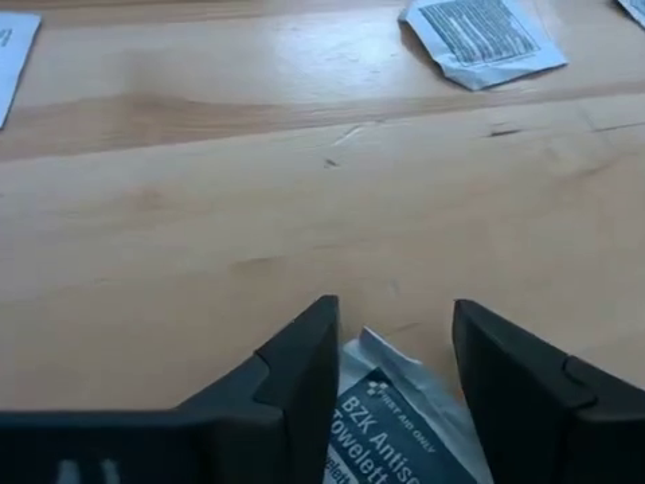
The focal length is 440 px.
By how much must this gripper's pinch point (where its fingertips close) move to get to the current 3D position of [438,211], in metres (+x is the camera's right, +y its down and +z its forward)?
(0.012, -0.029, 0.010)

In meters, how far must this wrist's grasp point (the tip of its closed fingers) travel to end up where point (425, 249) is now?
0.020

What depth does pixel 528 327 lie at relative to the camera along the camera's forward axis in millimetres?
103

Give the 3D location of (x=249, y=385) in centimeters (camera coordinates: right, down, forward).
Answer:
(-1.0, 2.1, 6.3)

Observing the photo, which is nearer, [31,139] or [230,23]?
[31,139]

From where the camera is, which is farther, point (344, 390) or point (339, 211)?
point (339, 211)

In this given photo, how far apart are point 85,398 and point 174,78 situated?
0.091 metres

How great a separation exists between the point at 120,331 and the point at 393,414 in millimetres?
62

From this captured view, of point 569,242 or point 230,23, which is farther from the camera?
point 230,23

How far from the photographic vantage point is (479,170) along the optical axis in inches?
4.93

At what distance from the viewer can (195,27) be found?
0.476ft

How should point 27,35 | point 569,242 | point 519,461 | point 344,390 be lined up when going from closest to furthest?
point 519,461, point 344,390, point 569,242, point 27,35

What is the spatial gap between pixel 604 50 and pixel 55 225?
0.189 meters

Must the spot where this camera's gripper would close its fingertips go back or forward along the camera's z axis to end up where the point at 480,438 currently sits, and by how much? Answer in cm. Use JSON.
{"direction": "back", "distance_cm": 2.2}

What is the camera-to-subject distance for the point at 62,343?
0.097 meters

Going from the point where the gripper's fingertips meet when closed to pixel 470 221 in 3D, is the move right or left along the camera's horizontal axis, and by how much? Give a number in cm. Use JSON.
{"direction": "right", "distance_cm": 2.1}

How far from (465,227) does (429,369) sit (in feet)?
0.132

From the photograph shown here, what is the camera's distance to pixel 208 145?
0.405 ft

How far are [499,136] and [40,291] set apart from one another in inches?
5.09

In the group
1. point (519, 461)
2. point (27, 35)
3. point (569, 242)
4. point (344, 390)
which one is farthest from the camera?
point (27, 35)

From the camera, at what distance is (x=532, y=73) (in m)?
0.147

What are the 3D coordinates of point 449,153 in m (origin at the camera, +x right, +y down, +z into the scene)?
(0.038, -0.026, 0.127)

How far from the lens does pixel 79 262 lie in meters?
0.105

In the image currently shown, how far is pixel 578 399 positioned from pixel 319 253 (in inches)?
2.64

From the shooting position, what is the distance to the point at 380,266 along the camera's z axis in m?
0.109

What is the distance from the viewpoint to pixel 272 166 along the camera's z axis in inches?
4.78

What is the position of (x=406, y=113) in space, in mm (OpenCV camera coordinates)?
(26, -40, 134)
